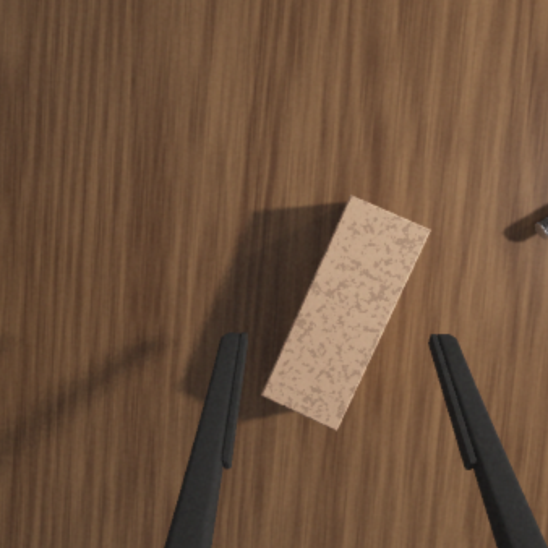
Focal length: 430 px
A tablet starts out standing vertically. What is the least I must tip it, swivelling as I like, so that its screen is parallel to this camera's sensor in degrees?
80 degrees.
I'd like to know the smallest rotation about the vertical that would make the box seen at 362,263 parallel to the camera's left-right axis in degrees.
66 degrees.
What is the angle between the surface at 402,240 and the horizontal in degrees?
0 degrees.
